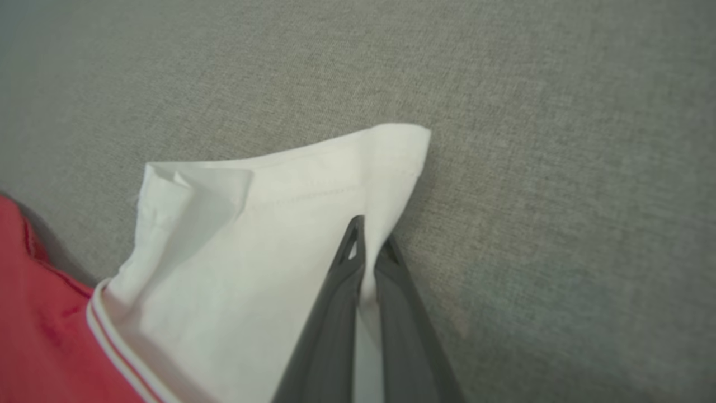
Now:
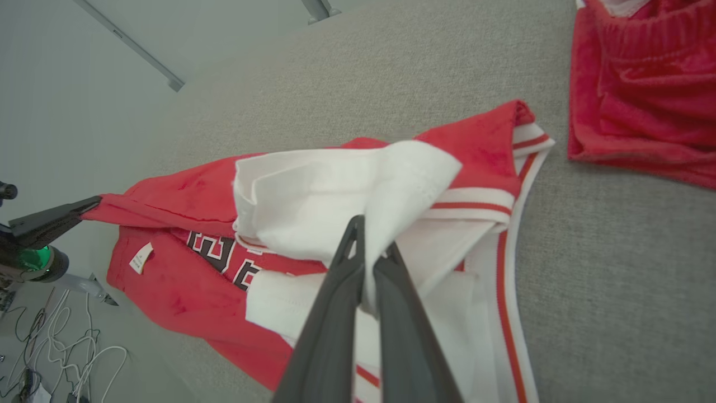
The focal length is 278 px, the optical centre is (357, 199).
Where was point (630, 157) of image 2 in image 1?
out of view
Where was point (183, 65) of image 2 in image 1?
out of view
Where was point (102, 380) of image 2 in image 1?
out of view
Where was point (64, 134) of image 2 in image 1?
out of view
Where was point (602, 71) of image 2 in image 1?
out of view
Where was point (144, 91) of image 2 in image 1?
out of view
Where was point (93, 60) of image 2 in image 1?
out of view
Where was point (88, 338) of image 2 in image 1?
out of view
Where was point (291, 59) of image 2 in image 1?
[93, 128]
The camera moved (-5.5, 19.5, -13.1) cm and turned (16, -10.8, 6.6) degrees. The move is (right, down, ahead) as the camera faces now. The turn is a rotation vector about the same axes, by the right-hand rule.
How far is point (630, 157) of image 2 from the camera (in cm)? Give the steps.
In image 1: out of view, so can't triangulate
Estimated depth ~ 10.8 cm
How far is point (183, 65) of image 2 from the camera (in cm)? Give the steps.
In image 1: out of view, so can't triangulate
Estimated depth ~ 113.9 cm
